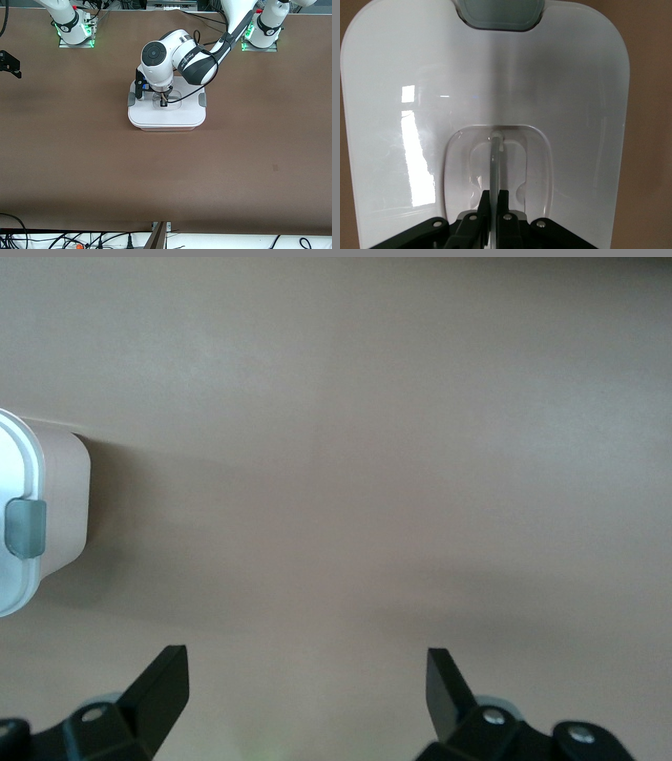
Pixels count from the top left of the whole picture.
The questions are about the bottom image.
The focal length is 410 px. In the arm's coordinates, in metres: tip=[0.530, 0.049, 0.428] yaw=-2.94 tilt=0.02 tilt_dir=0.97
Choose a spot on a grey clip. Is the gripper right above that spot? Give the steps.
Grey clip: at (24, 528)
Spot straight below the gripper: (333, 513)
Offset right in the picture ≈ -0.330 m
Offset up in the picture ≈ 0.010 m, after correcting for the viewing angle (in raw pixels, the point is below the landing spot)
Picture right, in the arm's axes = (cos(yaw), sin(yaw)) = (cos(-2.94), sin(-2.94)) = (-0.980, -0.200)
Picture up, in the arm's axes = (-sin(yaw), cos(yaw)) = (0.200, -0.980)
Move = offset right * picture right + offset up * picture up = -0.330 * (-0.980, -0.200) + 0.010 * (0.200, -0.980) = (0.325, 0.056) m
Target = tip + move = (0.530, 0.049) + (0.325, 0.056) = (0.855, 0.105) m
Length of the move = sqrt(0.325^2 + 0.056^2) = 0.330 m
Lined up (within 0.02 m)? 0.330 >= 0.02, so no
